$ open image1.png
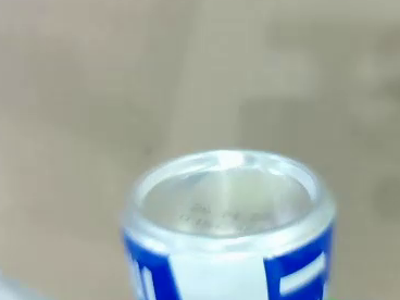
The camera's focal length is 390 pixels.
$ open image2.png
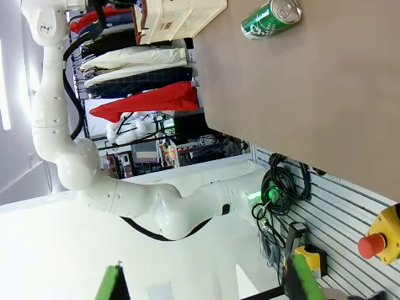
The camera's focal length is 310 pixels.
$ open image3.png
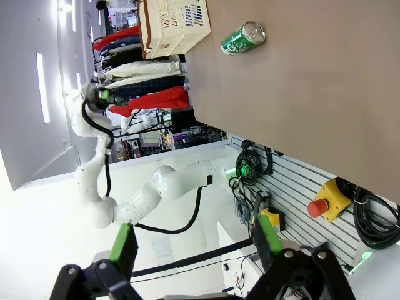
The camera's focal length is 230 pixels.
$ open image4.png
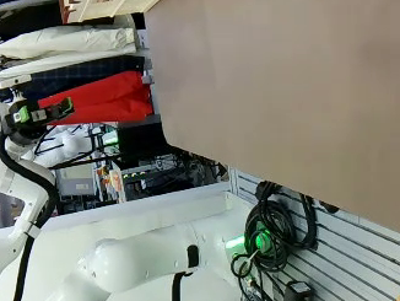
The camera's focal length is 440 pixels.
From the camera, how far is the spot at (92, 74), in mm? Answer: 2070
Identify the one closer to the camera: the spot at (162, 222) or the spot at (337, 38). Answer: spot at (337, 38)
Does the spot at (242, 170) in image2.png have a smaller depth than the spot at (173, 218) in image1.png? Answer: No
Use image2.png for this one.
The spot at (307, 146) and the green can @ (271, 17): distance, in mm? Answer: 221
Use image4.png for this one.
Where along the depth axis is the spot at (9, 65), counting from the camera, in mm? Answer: 1950
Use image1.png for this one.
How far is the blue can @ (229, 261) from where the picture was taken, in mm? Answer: 71
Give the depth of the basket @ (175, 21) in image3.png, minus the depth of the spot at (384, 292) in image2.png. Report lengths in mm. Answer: 132
